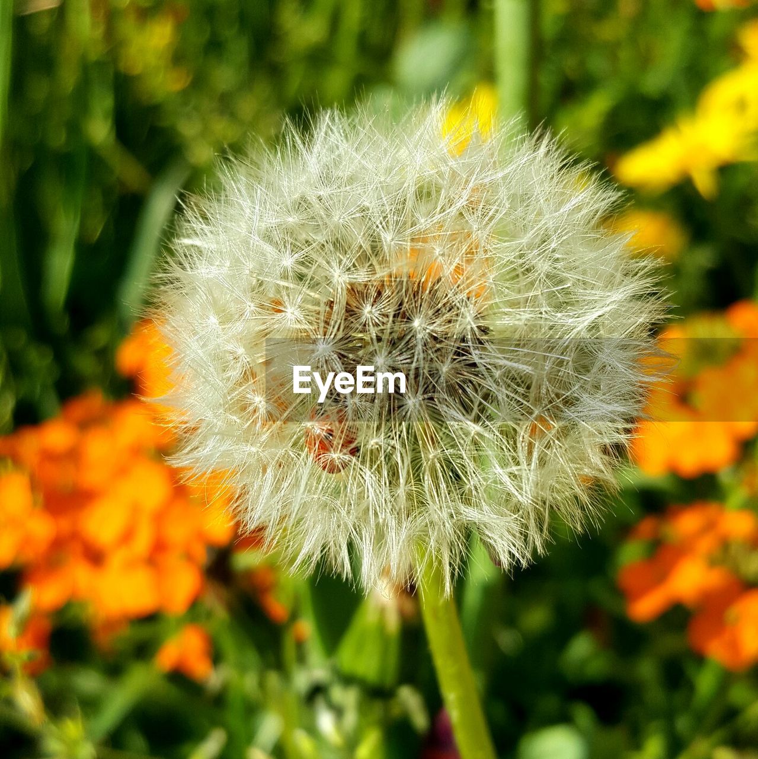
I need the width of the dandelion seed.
44 mm.
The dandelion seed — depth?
109 mm.
